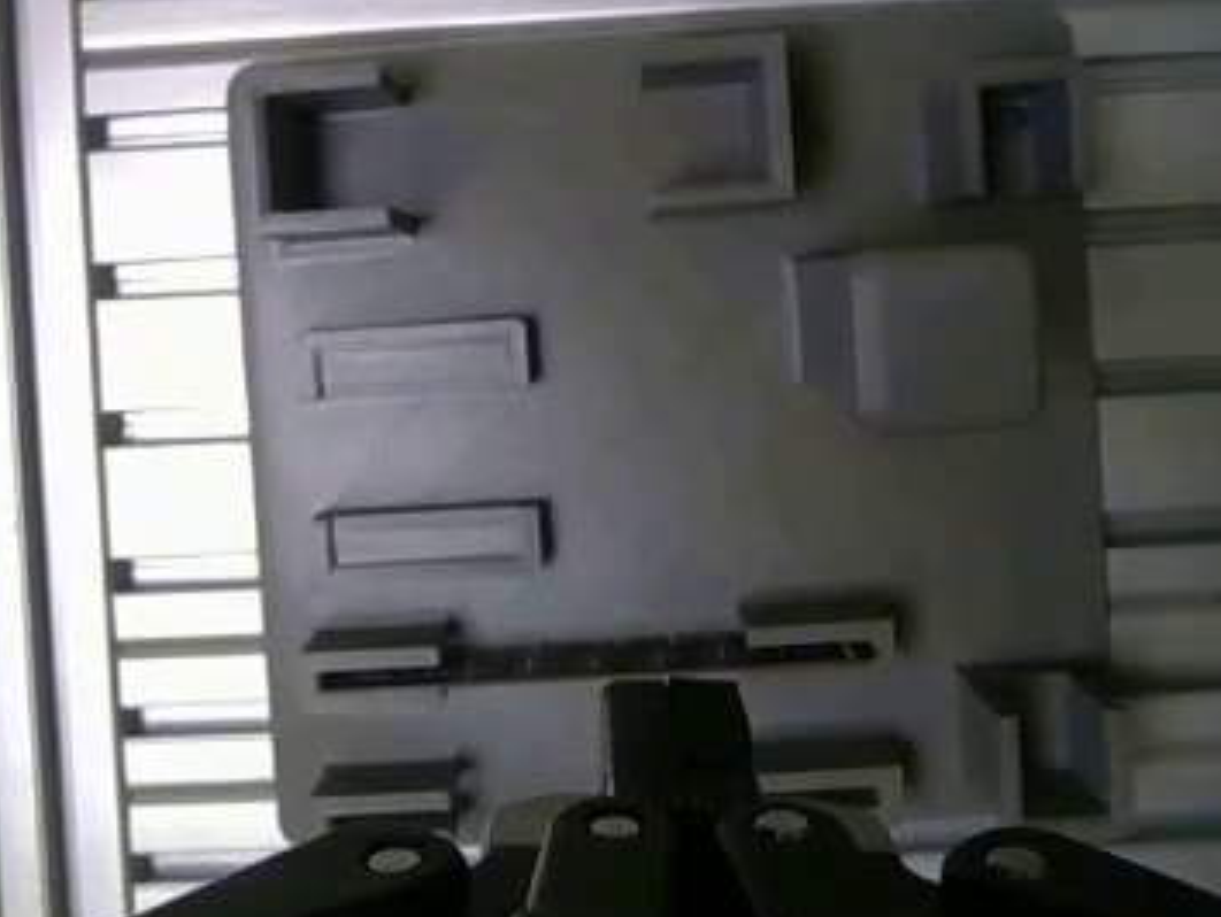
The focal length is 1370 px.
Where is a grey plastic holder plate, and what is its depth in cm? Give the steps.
Location: (670, 353)
Edges: (257, 462), (1090, 404)
Size in pixels = √((1090 - 257)² + (462 - 404)²) = 835 px
True size ≈ 21.4 cm
Distance from the camera = focal length × true size / size in pixels = 1370 × 21.4 / 835 = 35.1 cm
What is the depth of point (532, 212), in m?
0.350
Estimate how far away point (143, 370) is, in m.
0.363
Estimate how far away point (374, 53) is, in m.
0.354
